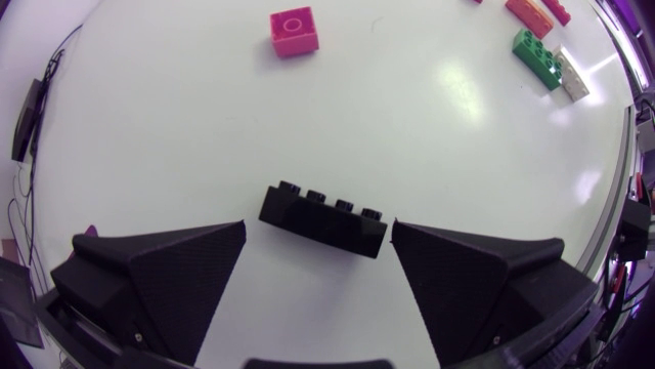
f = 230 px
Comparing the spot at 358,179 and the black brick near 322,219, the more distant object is the spot at 358,179.
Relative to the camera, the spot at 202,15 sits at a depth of 7in.
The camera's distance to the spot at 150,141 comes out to 6in.
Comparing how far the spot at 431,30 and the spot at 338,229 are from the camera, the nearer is the spot at 338,229.
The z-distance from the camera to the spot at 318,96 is 6in.
